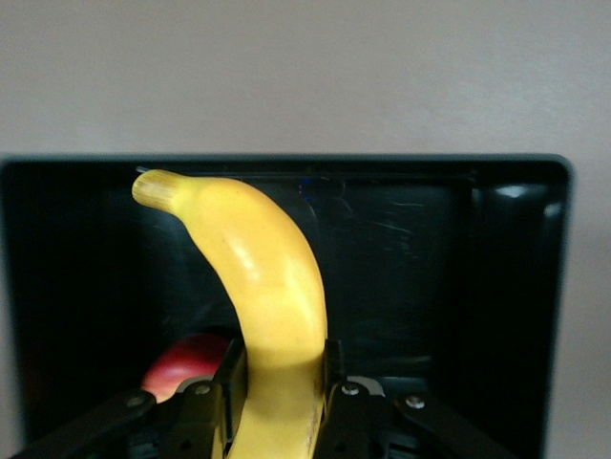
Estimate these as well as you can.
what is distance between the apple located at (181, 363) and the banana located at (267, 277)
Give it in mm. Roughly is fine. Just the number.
159
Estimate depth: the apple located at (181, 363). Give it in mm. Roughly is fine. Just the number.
257
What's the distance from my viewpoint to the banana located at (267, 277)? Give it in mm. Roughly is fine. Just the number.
137
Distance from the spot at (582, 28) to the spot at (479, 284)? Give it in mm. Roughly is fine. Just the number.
210
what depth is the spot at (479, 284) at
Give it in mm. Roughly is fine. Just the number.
294
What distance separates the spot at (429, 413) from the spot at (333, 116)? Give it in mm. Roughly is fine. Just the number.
235
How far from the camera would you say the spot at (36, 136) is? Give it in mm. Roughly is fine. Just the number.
297
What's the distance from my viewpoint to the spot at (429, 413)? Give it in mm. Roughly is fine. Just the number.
104
